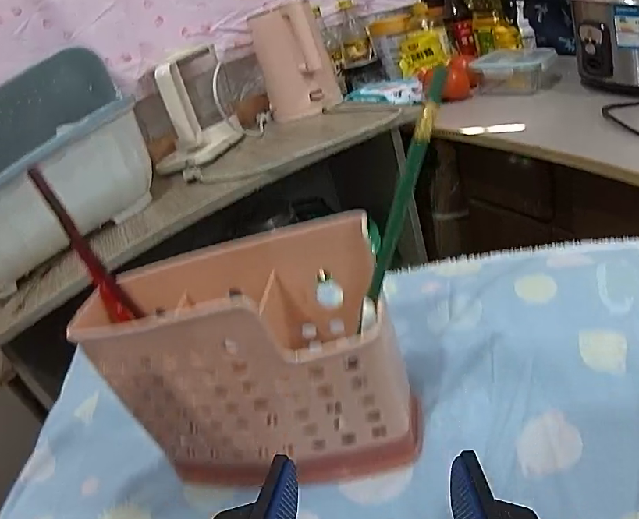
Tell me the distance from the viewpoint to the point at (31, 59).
79.2 centimeters
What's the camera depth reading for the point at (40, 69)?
71.2 centimeters
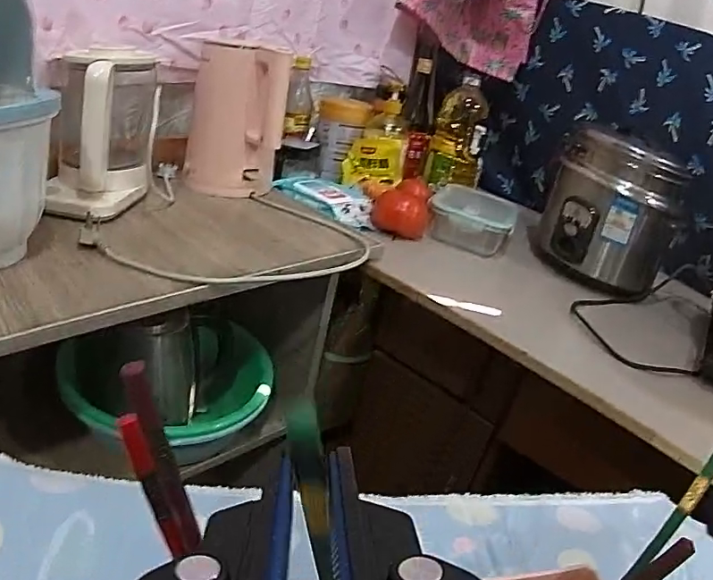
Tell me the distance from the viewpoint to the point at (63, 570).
28.8 centimeters
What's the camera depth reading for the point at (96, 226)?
60.6 centimeters
